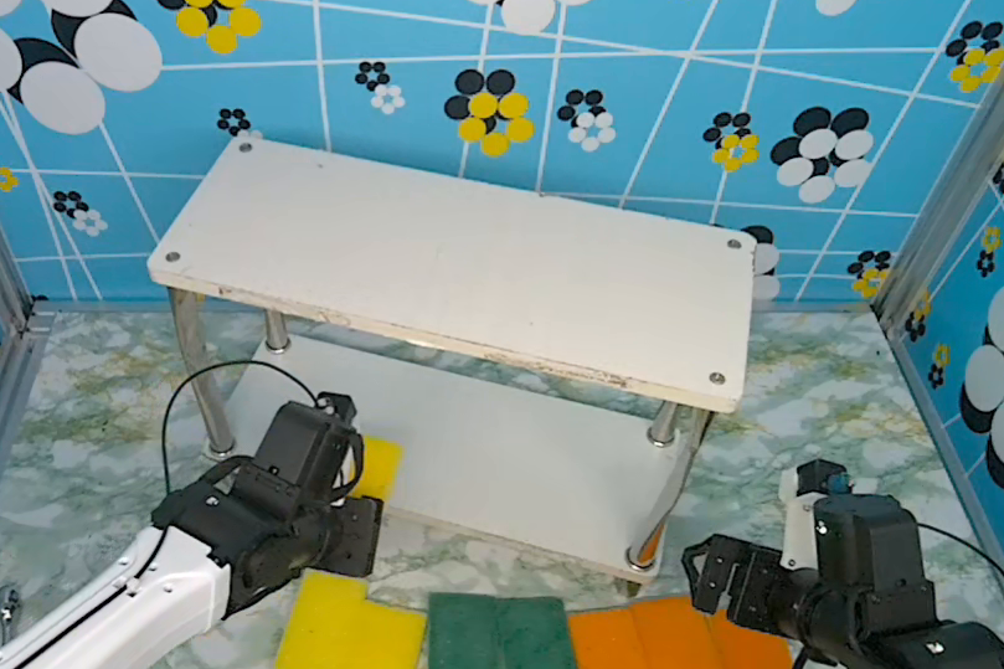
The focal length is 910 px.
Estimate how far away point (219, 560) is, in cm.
56.7
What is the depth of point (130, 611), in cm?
52.3
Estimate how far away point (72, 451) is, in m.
1.09
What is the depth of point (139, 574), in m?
0.54
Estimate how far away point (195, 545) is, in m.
0.57
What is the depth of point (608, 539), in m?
0.94
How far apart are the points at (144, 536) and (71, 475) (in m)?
0.55
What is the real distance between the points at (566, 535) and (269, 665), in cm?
32.7
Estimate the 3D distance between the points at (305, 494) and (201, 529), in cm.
10.0
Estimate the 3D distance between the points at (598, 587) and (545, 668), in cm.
11.8
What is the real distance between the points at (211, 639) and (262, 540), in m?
0.39
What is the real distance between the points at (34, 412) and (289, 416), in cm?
60.3
